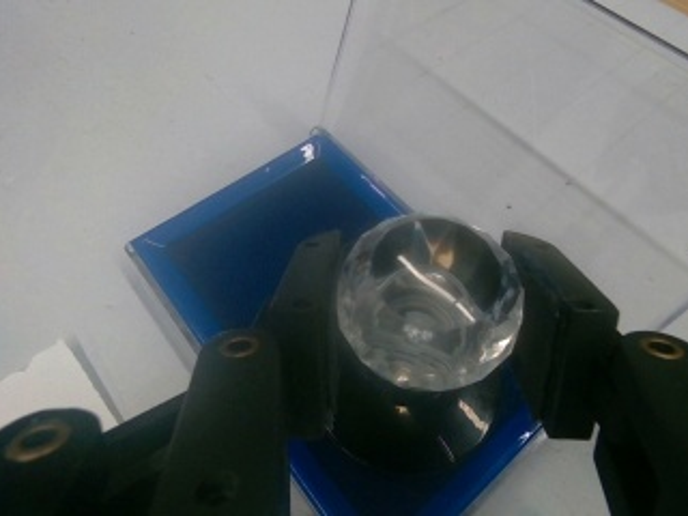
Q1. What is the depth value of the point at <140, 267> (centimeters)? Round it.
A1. 17 centimeters

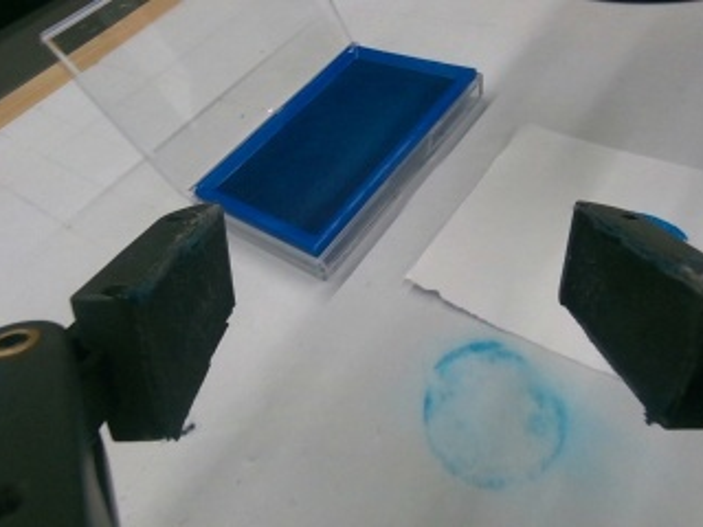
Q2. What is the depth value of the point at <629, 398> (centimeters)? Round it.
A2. 15 centimeters

